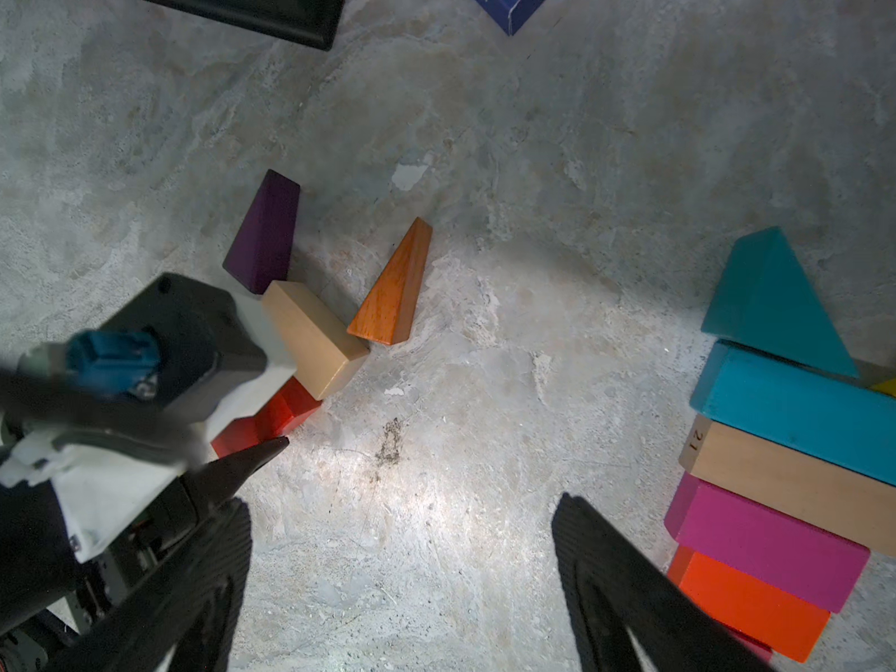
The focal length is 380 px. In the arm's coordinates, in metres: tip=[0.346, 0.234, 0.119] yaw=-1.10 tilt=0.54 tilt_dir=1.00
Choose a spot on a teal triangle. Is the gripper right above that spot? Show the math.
Teal triangle: at (766, 311)
Going straight down, the gripper lands at: (460, 433)
Gap right in the picture ≈ 0.120 m
Gap up in the picture ≈ 0.059 m
Picture right, in the arm's axes = (cos(yaw), sin(yaw)) = (cos(-1.10), sin(-1.10)) = (0.454, -0.891)
Picture up, in the arm's axes = (-sin(yaw), cos(yaw)) = (0.891, 0.454)
Move = gap right · picture right + gap up · picture up = 0.120 · (0.454, -0.891) + 0.059 · (0.891, 0.454) = (0.107, -0.080) m
Goal = tip + move = (0.346, 0.234) + (0.107, -0.080) = (0.453, 0.154) m
Distance to move = √(0.107² + (-0.080)²) = 0.134 m
Lined up (within 0.02 m)? 0.134 ≥ 0.02, so no
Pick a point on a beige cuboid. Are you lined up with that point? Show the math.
Beige cuboid: at (329, 353)
Going straight down, the gripper lands at: (460, 433)
Gap right in the picture ≈ -0.064 m
Gap up in the picture ≈ 0.040 m
Picture right, in the arm's axes = (cos(yaw), sin(yaw)) = (cos(-1.10), sin(-1.10)) = (0.454, -0.891)
Picture up, in the arm's axes = (-sin(yaw), cos(yaw)) = (0.891, 0.454)
Move = gap right · picture right + gap up · picture up = -0.064 · (0.454, -0.891) + 0.040 · (0.891, 0.454) = (0.007, 0.075) m
Goal = tip + move = (0.346, 0.234) + (0.007, 0.075) = (0.353, 0.309) m
Distance to move = √(0.007² + 0.075²) = 0.075 m
Lined up (within 0.02 m)? 0.075 ≥ 0.02, so no
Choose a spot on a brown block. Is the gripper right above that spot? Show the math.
Brown block: at (751, 470)
Going straight down, the gripper lands at: (460, 433)
Gap right in the picture ≈ 0.120 m
Gap up in the picture ≈ -0.002 m
Picture right, in the arm's axes = (cos(yaw), sin(yaw)) = (cos(-1.10), sin(-1.10)) = (0.454, -0.891)
Picture up, in the arm's axes = (-sin(yaw), cos(yaw)) = (0.891, 0.454)
Move = gap right · picture right + gap up · picture up = 0.120 · (0.454, -0.891) + (-0.002) · (0.891, 0.454) = (0.053, -0.108) m
Goal = tip + move = (0.346, 0.234) + (0.053, -0.108) = (0.399, 0.126) m
Distance to move = √(0.053² + (-0.108)²) = 0.120 m
Lined up (within 0.02 m)? 0.120 ≥ 0.02, so no
